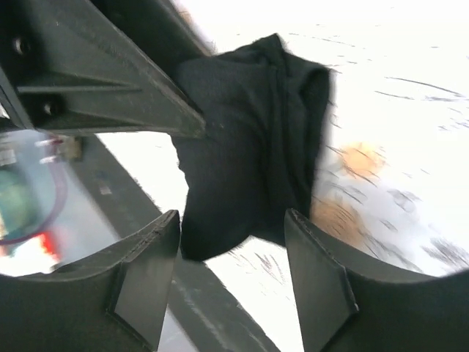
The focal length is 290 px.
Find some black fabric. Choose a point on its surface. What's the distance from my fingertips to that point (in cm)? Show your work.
Where the fingertips would meet: at (232, 216), depth ≈ 14.9 cm
Black fabric: at (261, 97), depth ≈ 12.9 cm
Forward = object depth - fingertip depth = 12.9 - 14.9 = -2.0 cm
Right of the fingertips ≈ 1.3 cm
Down from the fingertips ≈ -5.6 cm
Total distance = √(forward² + right² + down²) = √((-2.0)² + 1.3² + (-5.6)²) = 6.1 cm
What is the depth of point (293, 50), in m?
0.138
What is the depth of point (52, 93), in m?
0.132
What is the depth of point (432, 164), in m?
0.113
